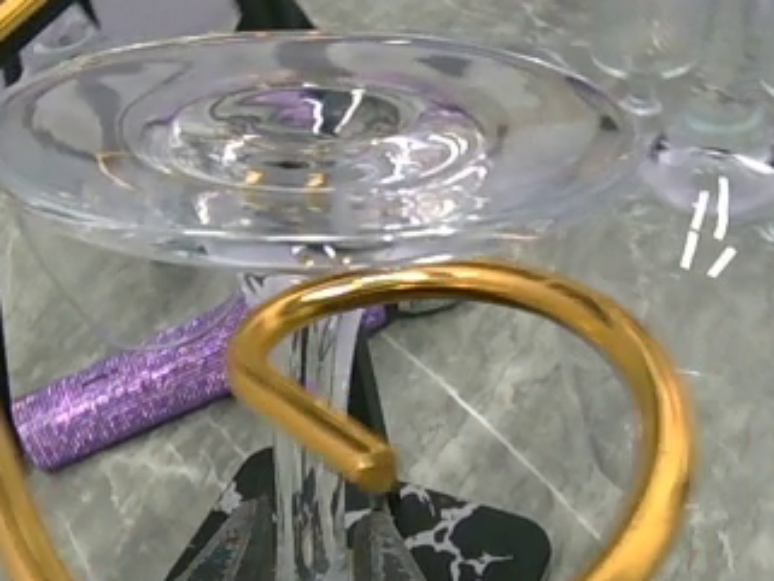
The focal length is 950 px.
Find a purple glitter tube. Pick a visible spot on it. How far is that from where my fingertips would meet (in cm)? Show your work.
Where the fingertips would meet: pixel (321, 533), depth ≈ 14.9 cm
Purple glitter tube: pixel (133, 391), depth ≈ 44.3 cm
Ahead = object depth − fingertip depth = 44.3 − 14.9 = 29.4 cm
Right of the fingertips ≈ -9.9 cm
Down from the fingertips ≈ -3.1 cm
Straight-line distance = √(ahead² + right² + down²) = √(29.4² + (-9.9)² + (-3.1)²) = 31.2 cm
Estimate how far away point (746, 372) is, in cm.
44.0
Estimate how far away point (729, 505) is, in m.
0.39
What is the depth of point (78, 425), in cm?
43.8
